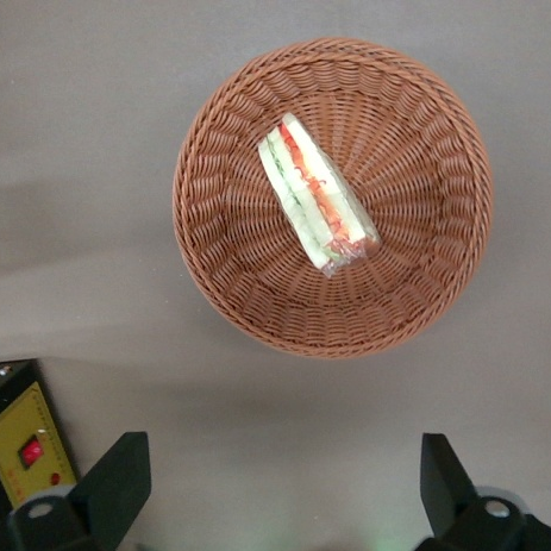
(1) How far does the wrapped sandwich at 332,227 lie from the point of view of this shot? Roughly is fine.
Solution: I'd estimate 0.36 m.
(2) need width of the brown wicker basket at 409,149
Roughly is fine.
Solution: I'd put it at 0.29 m.
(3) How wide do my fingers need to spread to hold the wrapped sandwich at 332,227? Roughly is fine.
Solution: Roughly 0.06 m.
